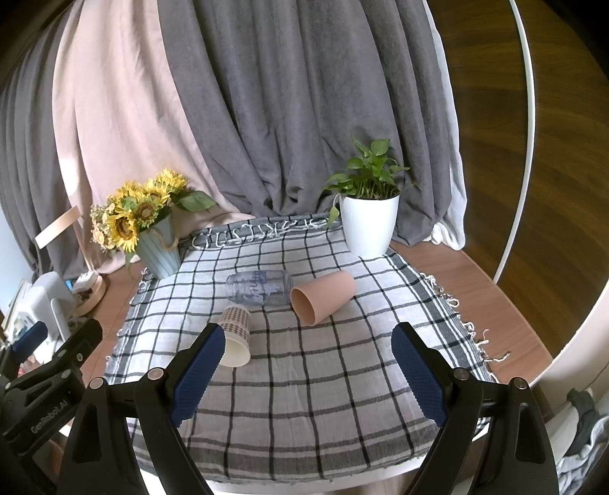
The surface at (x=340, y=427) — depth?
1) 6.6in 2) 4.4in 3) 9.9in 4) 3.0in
3
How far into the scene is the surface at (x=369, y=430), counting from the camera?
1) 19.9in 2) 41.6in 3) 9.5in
3
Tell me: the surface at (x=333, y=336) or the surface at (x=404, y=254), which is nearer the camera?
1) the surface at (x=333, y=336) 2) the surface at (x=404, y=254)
1
